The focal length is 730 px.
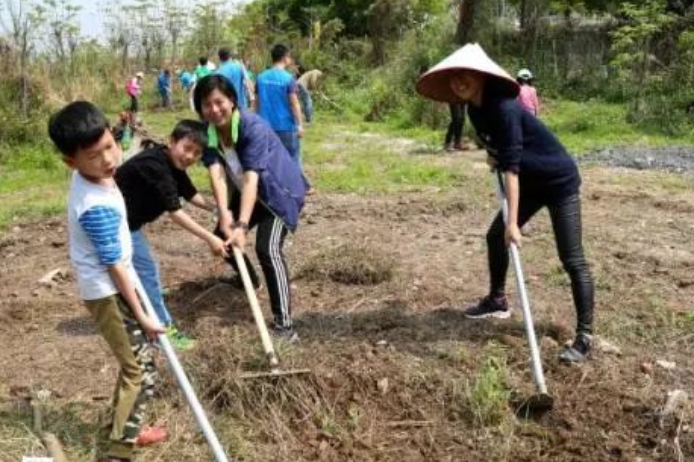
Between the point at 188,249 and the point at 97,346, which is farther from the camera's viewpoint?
the point at 188,249

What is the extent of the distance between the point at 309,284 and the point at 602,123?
32.7 ft

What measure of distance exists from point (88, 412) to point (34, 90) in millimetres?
11191

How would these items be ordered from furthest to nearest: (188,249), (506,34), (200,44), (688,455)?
(200,44), (506,34), (188,249), (688,455)

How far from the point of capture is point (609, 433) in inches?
120

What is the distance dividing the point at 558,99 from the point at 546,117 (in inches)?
91.3

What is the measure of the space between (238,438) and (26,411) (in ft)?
3.56

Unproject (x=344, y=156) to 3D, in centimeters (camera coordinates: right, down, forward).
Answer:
(-4, -111, 1093)

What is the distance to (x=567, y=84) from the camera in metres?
17.5

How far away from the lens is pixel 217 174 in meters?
3.94

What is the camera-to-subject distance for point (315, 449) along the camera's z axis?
119 inches

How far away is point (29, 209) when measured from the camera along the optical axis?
294 inches

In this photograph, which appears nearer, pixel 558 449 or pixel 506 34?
pixel 558 449

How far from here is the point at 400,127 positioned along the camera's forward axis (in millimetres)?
14416

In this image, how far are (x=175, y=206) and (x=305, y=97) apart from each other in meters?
6.58

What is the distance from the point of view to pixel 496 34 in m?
18.8

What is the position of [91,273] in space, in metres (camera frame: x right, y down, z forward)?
(-0.93, 0.16, 2.65)

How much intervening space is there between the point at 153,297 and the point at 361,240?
2297 millimetres

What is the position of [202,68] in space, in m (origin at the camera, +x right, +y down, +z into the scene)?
(-2.88, -3.22, 14.55)

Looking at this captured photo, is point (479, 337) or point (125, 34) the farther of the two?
point (125, 34)

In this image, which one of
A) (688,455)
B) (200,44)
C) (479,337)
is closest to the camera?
(688,455)

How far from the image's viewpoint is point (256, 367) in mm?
3444

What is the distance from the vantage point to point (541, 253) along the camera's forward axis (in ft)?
18.1
